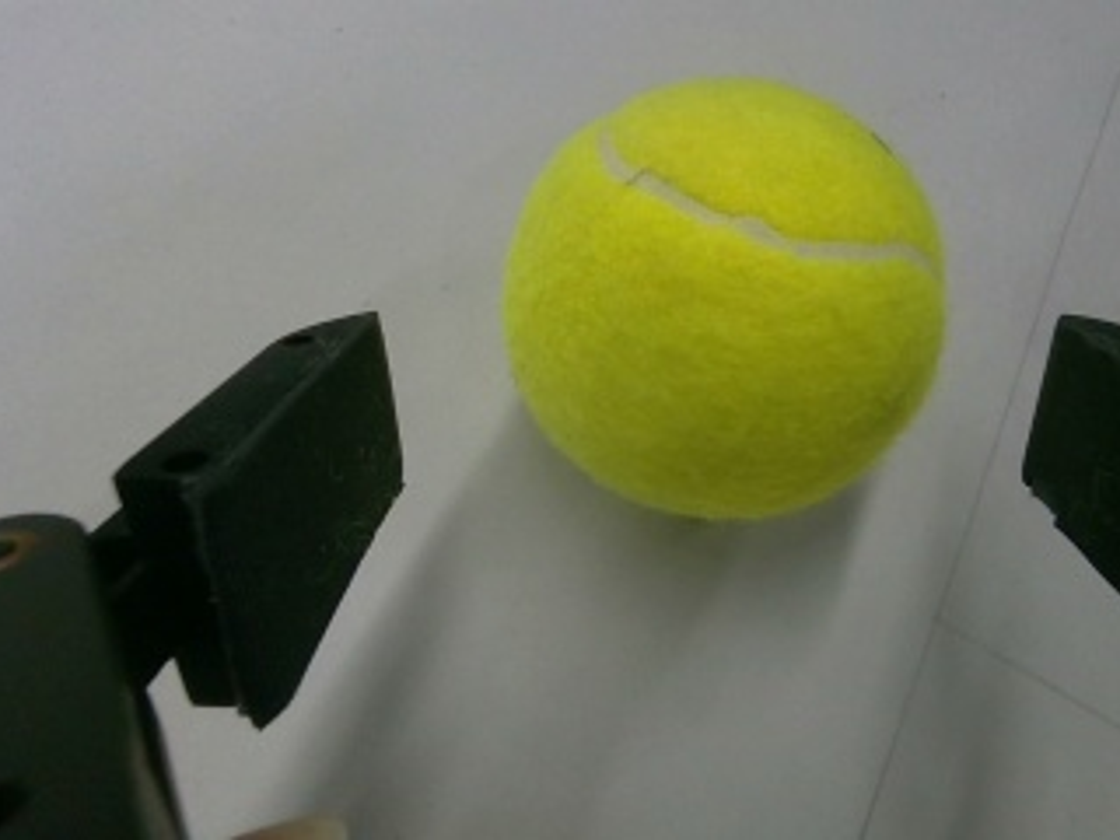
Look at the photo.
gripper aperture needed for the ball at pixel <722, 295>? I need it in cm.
5.9 cm
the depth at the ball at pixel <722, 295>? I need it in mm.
87 mm
